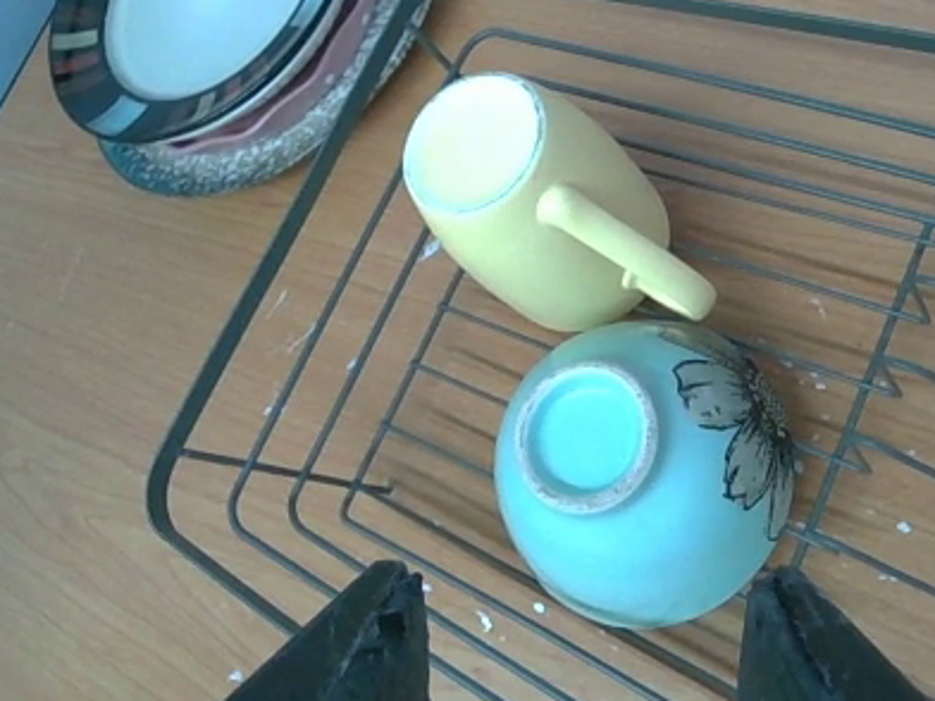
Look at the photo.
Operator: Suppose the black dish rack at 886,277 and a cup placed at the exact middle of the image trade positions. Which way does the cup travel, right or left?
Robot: Right.
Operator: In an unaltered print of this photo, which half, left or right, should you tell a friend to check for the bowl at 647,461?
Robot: Right.
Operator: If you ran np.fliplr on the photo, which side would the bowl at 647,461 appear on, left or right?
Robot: Left.
